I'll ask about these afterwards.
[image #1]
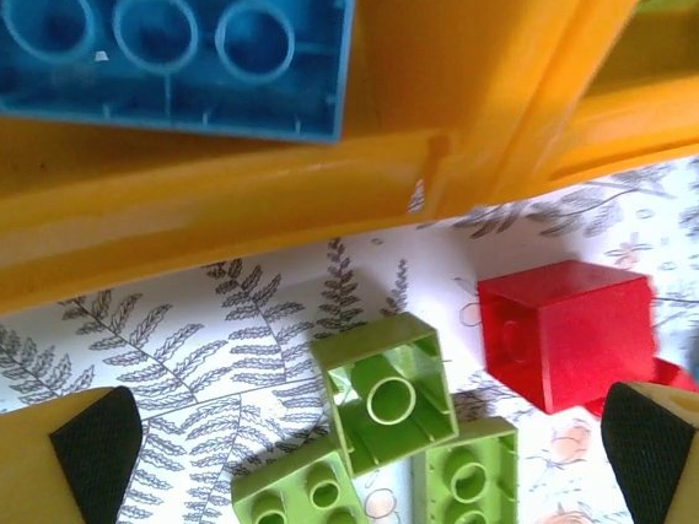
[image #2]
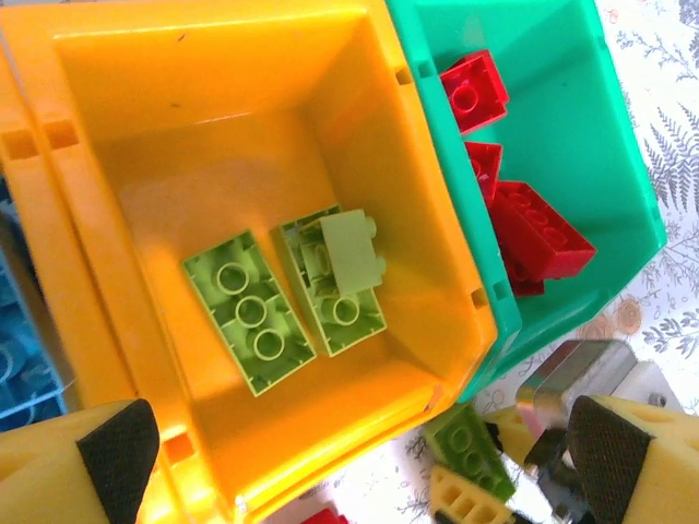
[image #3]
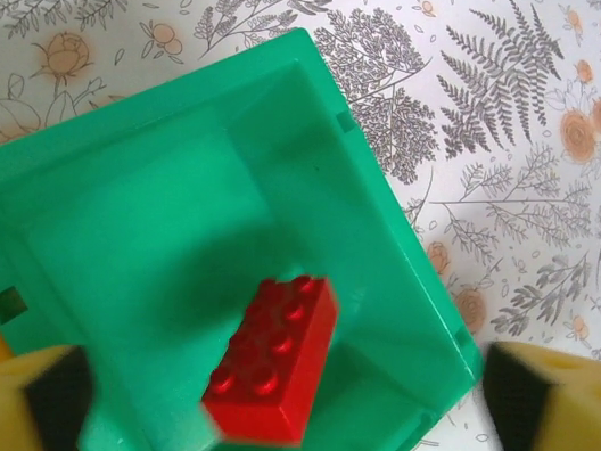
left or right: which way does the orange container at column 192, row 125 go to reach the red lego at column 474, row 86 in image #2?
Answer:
right
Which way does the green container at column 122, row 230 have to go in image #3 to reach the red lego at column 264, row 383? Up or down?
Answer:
down
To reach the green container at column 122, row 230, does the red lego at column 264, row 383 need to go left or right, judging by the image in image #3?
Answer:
left
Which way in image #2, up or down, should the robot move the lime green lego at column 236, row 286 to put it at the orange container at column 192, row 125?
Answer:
up
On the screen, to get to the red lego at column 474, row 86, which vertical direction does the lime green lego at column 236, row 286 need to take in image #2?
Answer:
up
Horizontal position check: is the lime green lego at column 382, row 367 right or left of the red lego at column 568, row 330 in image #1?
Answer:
left
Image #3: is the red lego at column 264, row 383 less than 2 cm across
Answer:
no
